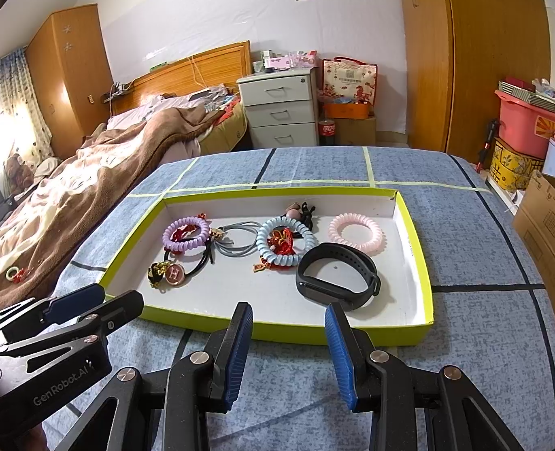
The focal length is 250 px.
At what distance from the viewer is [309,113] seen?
1.248 metres

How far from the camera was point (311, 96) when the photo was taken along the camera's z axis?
118.4 cm

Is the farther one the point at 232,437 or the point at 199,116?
the point at 199,116

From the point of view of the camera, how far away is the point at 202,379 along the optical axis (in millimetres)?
66

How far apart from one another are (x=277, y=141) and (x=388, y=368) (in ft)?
4.709

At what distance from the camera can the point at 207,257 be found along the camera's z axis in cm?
23.6

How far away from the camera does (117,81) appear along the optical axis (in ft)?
5.665

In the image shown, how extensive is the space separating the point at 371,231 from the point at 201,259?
166 millimetres

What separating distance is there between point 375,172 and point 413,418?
1.039 feet

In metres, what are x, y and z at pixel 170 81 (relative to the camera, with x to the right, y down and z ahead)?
(-0.847, -1.155, 1.599)

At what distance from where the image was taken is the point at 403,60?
4.057 ft

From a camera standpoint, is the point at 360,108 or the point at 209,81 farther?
the point at 209,81

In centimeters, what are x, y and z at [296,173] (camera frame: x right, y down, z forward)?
(2.6, -7.3, 34.2)

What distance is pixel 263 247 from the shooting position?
8.30 inches

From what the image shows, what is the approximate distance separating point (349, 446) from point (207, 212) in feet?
0.881

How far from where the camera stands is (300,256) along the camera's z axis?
0.670 ft

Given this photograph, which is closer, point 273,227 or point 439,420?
point 439,420

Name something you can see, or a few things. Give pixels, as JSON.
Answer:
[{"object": "pink coil band", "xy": [356, 232]}, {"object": "purple coil band", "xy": [186, 233]}, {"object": "pink bin", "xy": [528, 122]}, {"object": "black wristband", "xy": [337, 277]}, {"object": "light-blue coil band", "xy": [285, 239]}]
